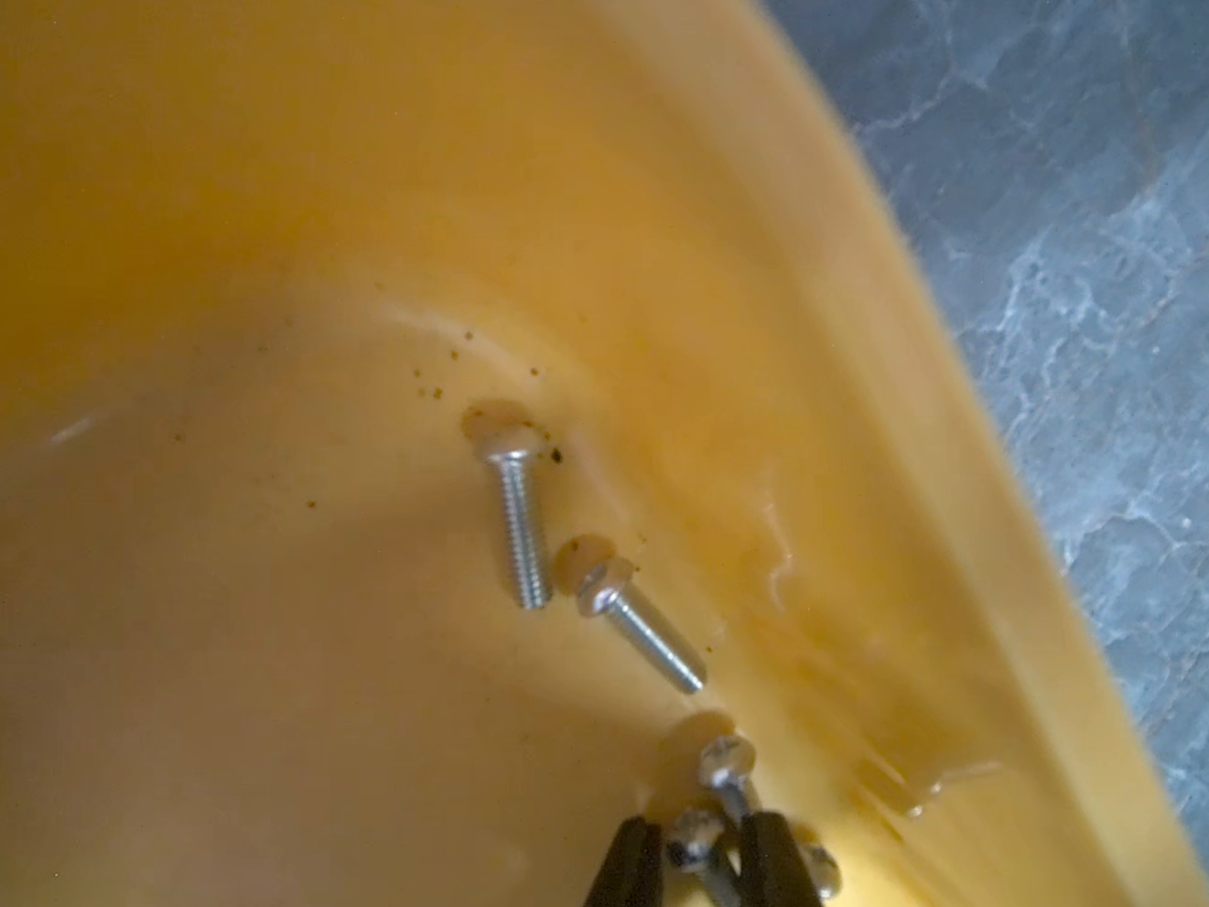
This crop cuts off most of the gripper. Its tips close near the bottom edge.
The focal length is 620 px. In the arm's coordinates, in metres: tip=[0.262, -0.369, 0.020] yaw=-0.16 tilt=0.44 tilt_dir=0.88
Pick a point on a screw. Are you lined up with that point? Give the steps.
Screw: pixel (693, 837)
Going straight down, the gripper lands at: (685, 860)
Error right in the picture ~ 0.001 m
Error up in the picture ~ 0.003 m
Picture right, in the arm's axes = (cos(yaw), sin(yaw)) = (cos(-0.16), sin(-0.16)) = (0.987, -0.159)
Picture up, in the arm's axes = (-sin(yaw), cos(yaw)) = (0.159, 0.987)
Move = error right * picture right + error up * picture up = 0.001 * (0.987, -0.159) + 0.003 * (0.159, 0.987) = (0.001, 0.003) m
Target = tip + move = (0.262, -0.369) + (0.001, 0.003) = (0.263, -0.366) m
Length of the move = sqrt(0.001**2 + 0.003**2) = 0.003 m
Lined up (within 0.02 m)? 0.003 < 0.02, so yes
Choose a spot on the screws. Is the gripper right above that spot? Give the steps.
Screws: pixel (517, 528)
Going straight down, the gripper lands at: (685, 860)
Error right in the picture ~ -0.024 m
Error up in the picture ~ 0.049 m
Picture right, in the arm's axes = (cos(yaw), sin(yaw)) = (cos(-0.16), sin(-0.16)) = (0.987, -0.159)
Picture up, in the arm's axes = (-sin(yaw), cos(yaw)) = (0.159, 0.987)
Move = error right * picture right + error up * picture up = -0.024 * (0.987, -0.159) + 0.049 * (0.159, 0.987) = (-0.016, 0.052) m
Target = tip + move = (0.262, -0.369) + (-0.016, 0.052) = (0.246, -0.317) m
Length of the move = sqrt((-0.016)**2 + 0.052**2) = 0.054 m
Lined up (within 0.02 m)? 0.054 >= 0.02, so no
